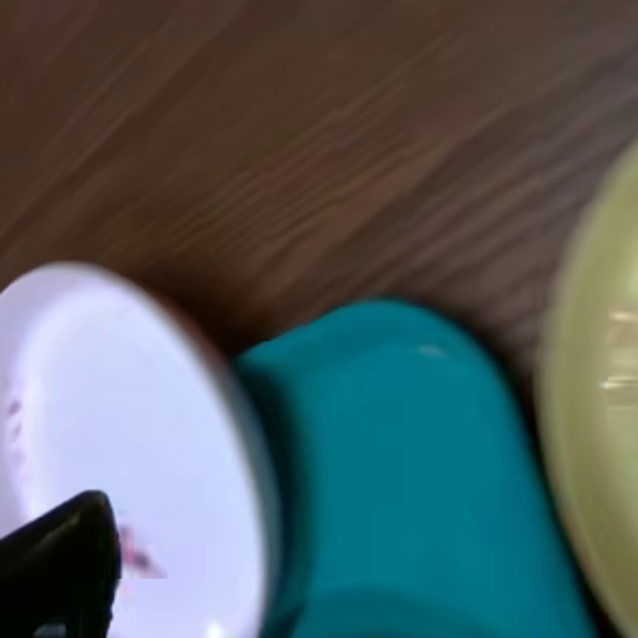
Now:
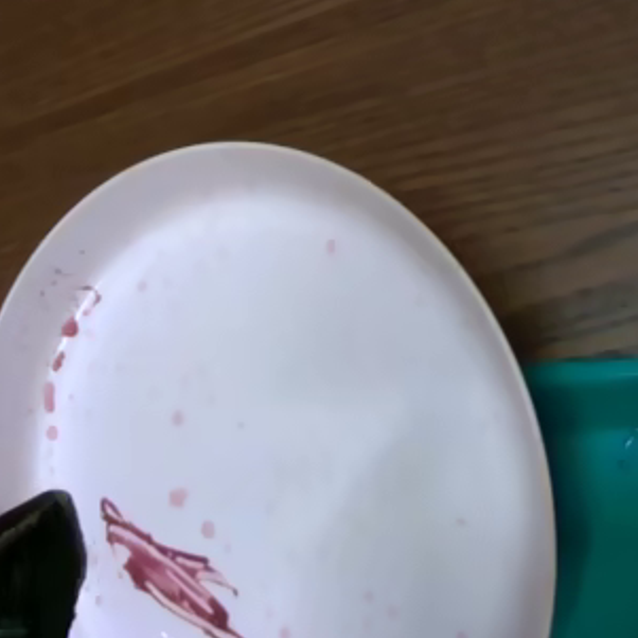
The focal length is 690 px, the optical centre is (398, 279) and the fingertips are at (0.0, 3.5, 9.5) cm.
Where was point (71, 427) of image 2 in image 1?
[35, 470]
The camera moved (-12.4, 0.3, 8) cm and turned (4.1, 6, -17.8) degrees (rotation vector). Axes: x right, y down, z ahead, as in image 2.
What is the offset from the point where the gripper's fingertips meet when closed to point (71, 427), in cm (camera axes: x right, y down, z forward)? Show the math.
Same point in image 1: (35, 470)
Lens distortion: small
With the camera's turn undone = (35, 470) rotated by (-4.1, -6, 17.8) degrees = (-123, 395)
Shift in x = -123 - 71 = -194 px
Pixels from centre = -123 - 398 = -521 px
Depth = (focal length × move right - pixels from centre × move ahead) / shift = (690 × (-12.4) - (-521) × 8) / (-194) = (-8556 - (-4168)) / (-194) = -4388 / (-194) = 22.6 cm
Right of the camera = (x - centre x) × depth / focal length = (71 - 398) × 22.6 / 690 = -10.7 cm
Down from the camera = (y - centre y) × depth / focal length = (427 - 279) × 22.6 / 690 = 4.8 cm
From the fingertips = (right, down, depth) - fingertips = (-10.7, 4.8, 22.6) - (0.0, 3.5, 9.5) = (-10.7, 1.3, 13.1) cm
Between the fingers? no
